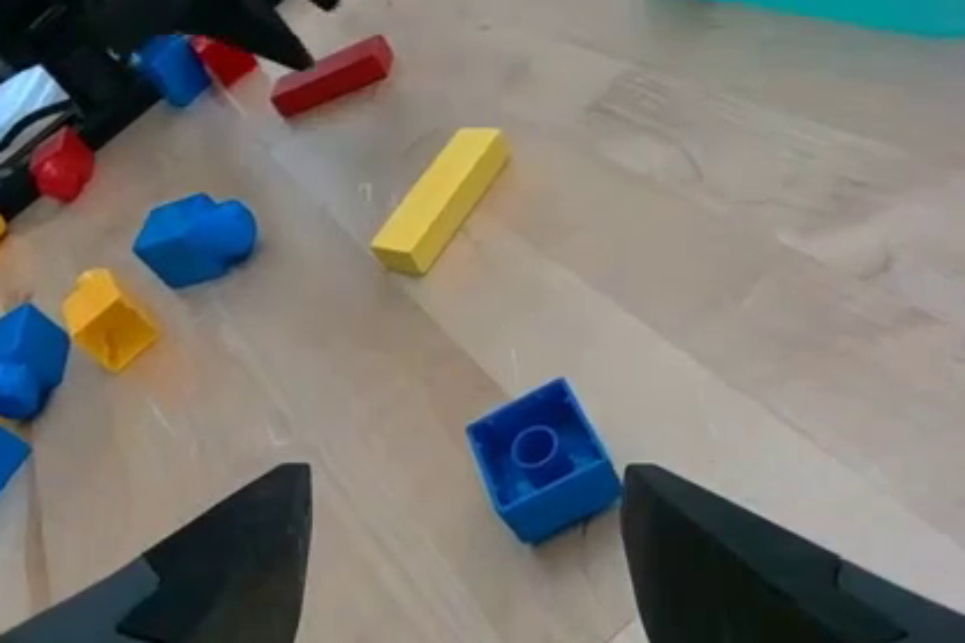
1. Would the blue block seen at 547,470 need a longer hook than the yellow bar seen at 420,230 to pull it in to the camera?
No
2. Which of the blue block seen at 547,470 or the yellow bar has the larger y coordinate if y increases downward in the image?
The blue block
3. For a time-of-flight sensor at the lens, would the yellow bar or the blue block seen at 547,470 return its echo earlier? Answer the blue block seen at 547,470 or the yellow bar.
The blue block
